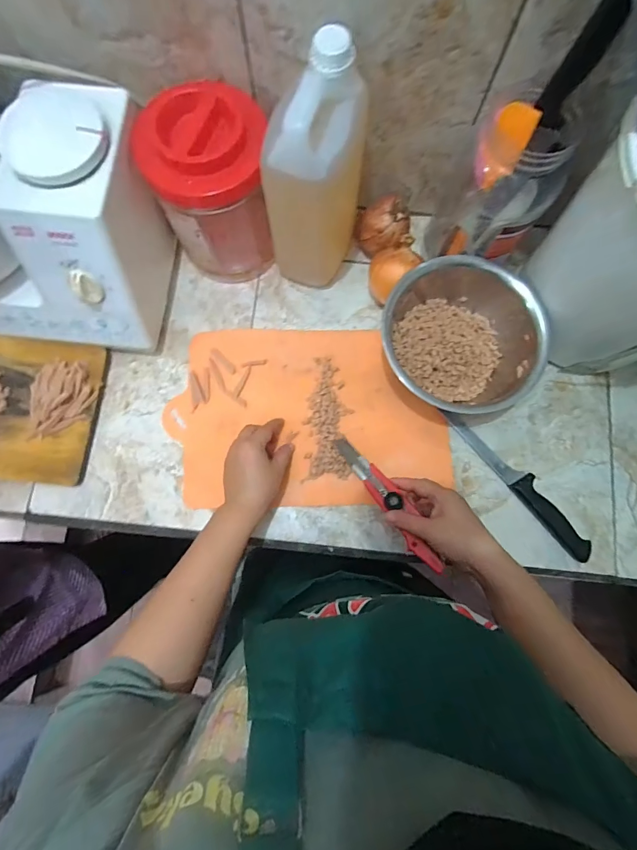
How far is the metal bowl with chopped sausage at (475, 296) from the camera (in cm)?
48.9
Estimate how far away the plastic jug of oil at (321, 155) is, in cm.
45.2
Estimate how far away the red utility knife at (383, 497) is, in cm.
44.3
